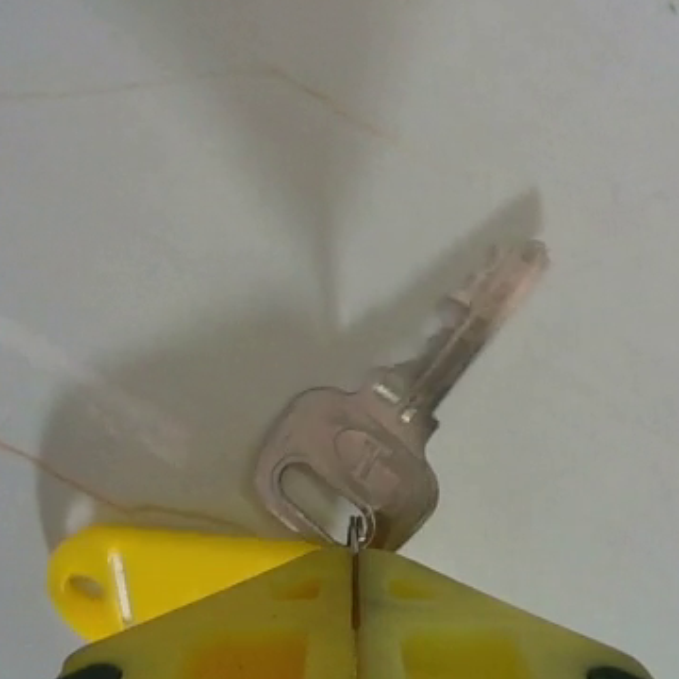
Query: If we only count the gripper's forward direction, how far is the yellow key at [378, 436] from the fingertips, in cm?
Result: Roughly 2.0 cm
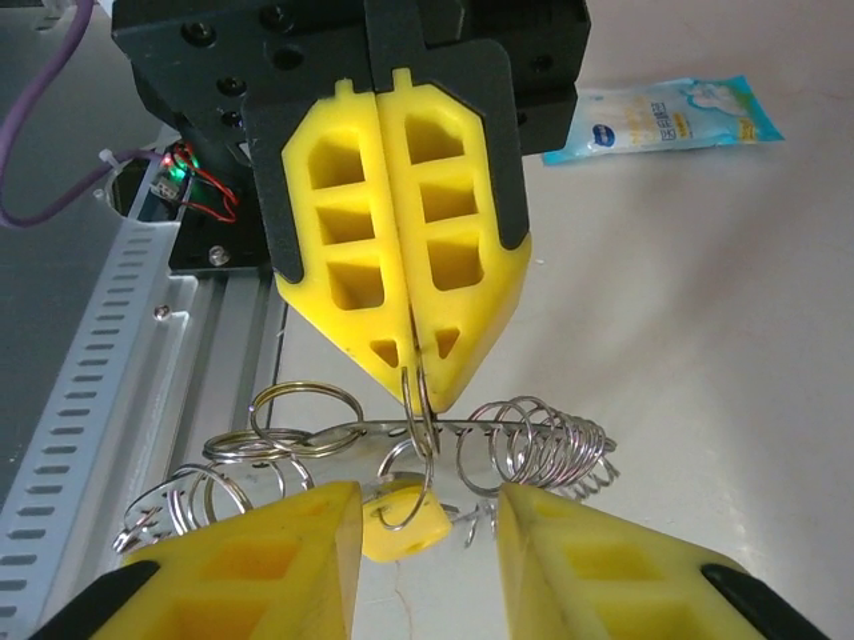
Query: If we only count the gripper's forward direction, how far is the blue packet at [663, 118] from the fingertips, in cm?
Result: Roughly 36.2 cm
